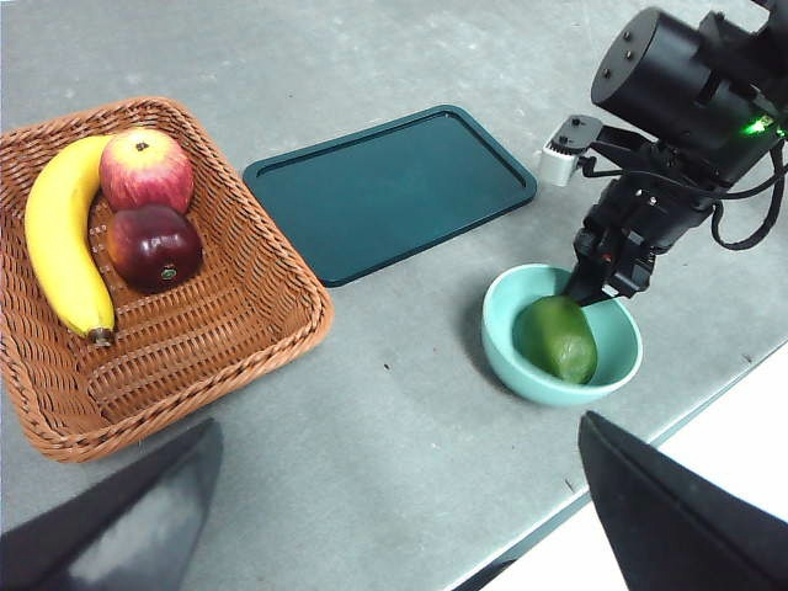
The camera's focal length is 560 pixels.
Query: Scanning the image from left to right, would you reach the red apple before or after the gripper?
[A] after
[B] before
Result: [B] before
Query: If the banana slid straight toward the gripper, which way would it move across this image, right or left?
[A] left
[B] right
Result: [B] right
